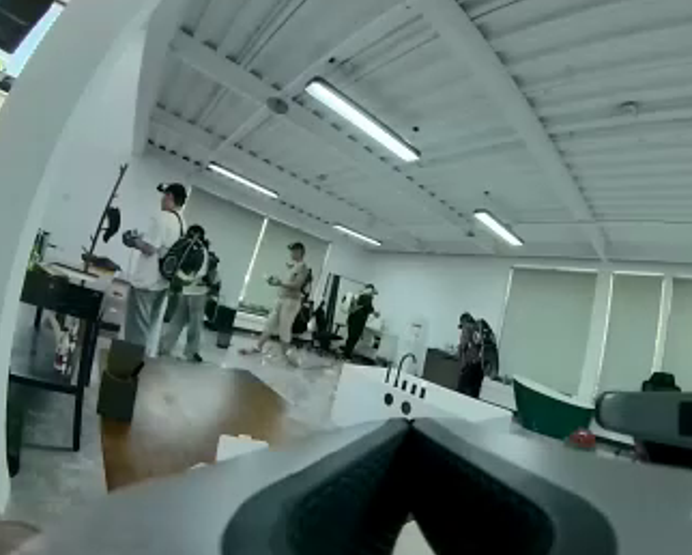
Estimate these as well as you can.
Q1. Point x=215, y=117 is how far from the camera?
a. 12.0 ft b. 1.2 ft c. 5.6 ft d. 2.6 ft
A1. a

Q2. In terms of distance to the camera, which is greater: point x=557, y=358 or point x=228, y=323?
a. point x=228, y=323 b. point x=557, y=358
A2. a

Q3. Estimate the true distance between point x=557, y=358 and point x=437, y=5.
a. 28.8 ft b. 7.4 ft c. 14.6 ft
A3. c

